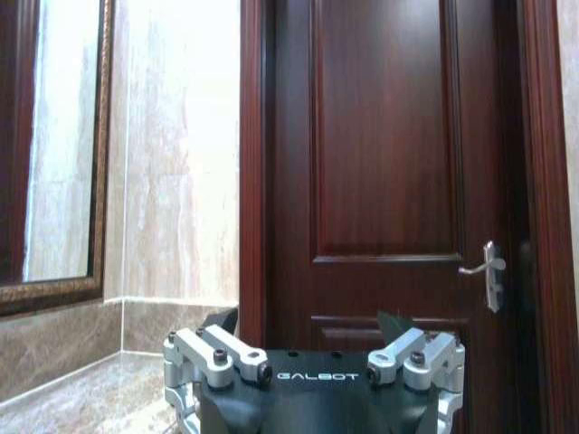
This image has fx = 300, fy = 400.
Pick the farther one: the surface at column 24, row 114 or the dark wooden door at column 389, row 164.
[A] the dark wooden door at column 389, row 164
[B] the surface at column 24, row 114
A
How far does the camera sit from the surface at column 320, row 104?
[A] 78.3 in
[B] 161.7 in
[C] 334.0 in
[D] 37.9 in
D
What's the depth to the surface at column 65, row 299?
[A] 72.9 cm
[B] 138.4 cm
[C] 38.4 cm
A
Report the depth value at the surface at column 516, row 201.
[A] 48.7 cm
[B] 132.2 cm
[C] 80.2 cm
C
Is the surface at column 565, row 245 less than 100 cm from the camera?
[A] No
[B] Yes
B
